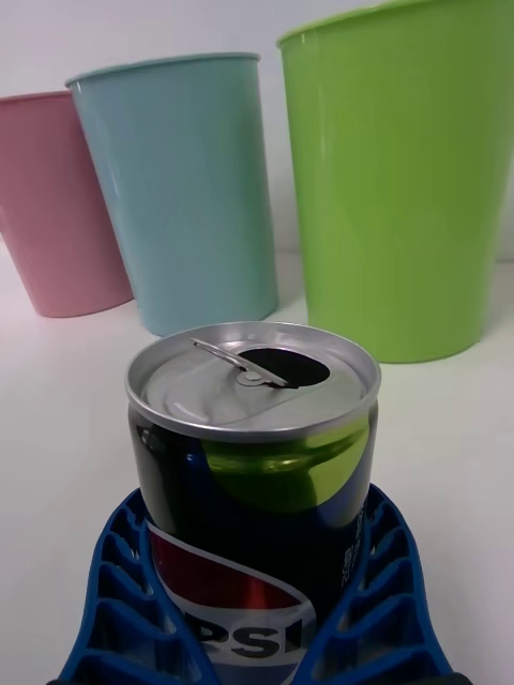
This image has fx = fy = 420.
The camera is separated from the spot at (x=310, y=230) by 31.1 cm.
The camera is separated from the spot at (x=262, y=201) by 38.4 cm.
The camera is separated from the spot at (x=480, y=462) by 22.5 cm.
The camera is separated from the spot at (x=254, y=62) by 33.7 cm.
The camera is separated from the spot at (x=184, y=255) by 36.2 cm.
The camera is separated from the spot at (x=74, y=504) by 23.5 cm.
